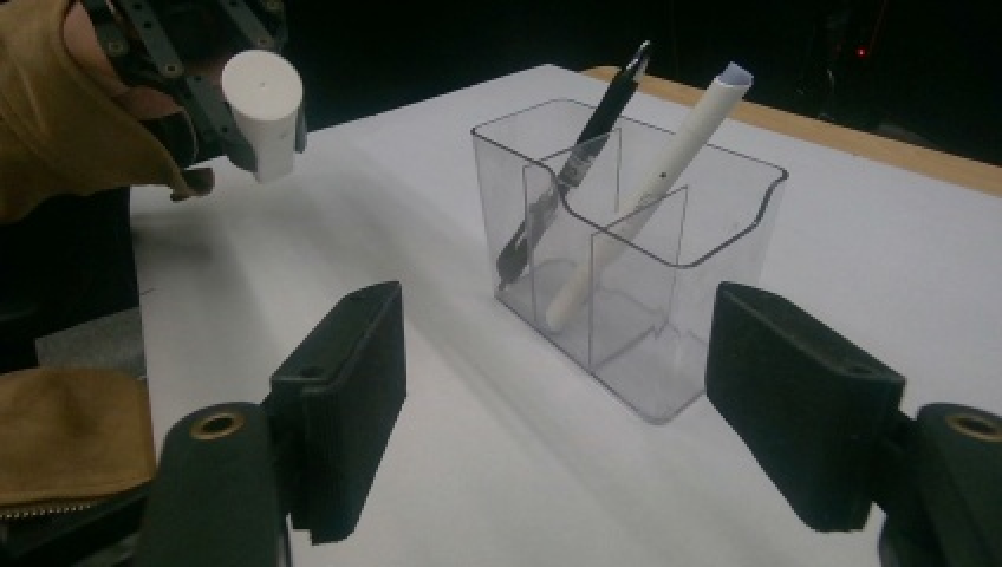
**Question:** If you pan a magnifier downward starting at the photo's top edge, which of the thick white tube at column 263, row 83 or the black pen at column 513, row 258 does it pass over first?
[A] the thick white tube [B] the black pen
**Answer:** A

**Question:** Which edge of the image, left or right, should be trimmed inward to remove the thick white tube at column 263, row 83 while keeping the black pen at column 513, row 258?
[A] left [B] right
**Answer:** A

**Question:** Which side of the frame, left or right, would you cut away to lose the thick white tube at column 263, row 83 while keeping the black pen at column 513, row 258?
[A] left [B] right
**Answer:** A

